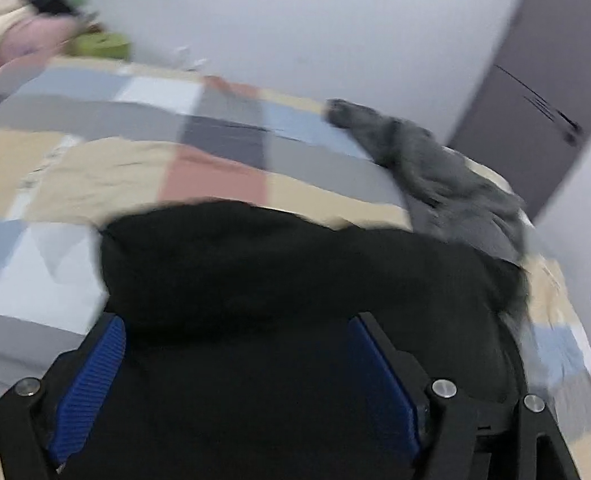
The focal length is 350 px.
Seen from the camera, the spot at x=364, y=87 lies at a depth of 67.3 inches.
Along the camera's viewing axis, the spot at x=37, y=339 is 10.2 inches out.
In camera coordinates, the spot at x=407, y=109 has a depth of 71.7 inches.
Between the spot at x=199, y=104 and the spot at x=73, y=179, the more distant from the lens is the spot at x=199, y=104.
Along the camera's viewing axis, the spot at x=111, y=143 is 19.5 inches out.
